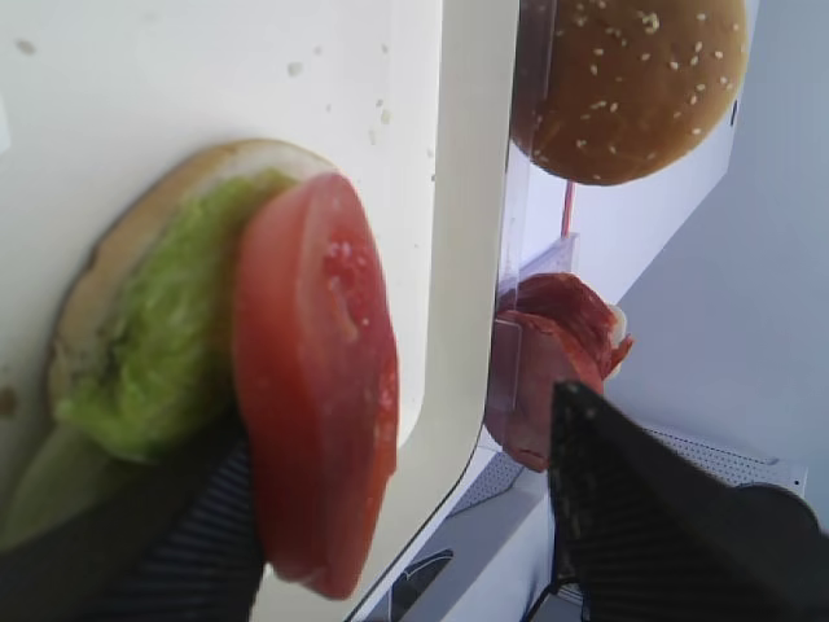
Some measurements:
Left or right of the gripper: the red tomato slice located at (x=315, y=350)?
left
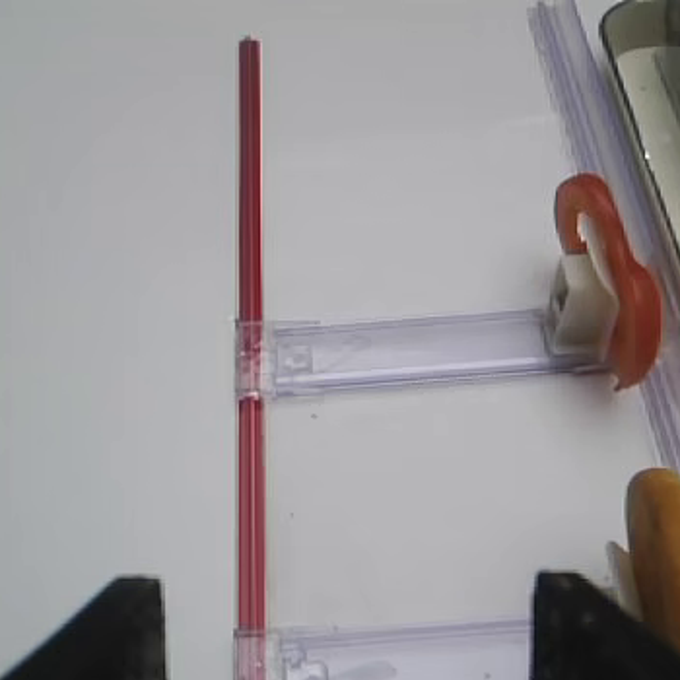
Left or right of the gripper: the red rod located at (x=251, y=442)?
left
